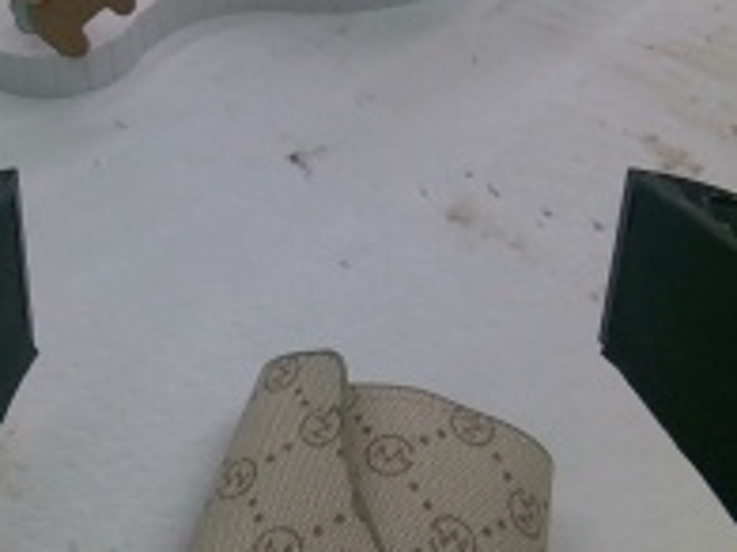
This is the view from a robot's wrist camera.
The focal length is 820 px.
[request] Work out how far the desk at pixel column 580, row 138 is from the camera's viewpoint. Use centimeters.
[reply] Its depth is about 27.1 centimeters.
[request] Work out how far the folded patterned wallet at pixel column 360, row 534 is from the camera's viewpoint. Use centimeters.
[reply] Its depth is about 13.8 centimeters.
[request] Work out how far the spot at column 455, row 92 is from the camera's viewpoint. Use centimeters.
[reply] Its depth is about 28.1 centimeters.
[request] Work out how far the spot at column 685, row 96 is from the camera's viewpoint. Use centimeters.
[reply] Its depth is about 29.4 centimeters.
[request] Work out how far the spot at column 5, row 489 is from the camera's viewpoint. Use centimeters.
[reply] Its depth is about 16.6 centimeters.
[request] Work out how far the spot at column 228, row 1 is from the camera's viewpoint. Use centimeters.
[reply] Its depth is about 29.6 centimeters.
